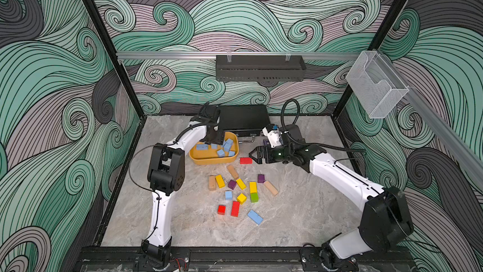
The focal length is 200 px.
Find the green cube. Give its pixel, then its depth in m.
(254, 198), 0.908 m
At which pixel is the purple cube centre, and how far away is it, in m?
(232, 184), 0.931 m
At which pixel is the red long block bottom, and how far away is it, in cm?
(235, 204), 88.6 cm
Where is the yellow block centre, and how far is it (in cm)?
(240, 183), 94.2 cm
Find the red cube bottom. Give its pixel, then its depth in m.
(221, 209), 0.867 m
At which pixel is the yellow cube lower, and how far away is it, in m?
(241, 198), 0.884 m
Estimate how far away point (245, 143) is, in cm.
110.9
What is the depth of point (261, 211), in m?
0.869
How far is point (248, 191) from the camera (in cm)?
92.0
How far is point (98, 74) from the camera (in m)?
0.885
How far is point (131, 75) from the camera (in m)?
1.073
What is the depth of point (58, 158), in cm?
68.0
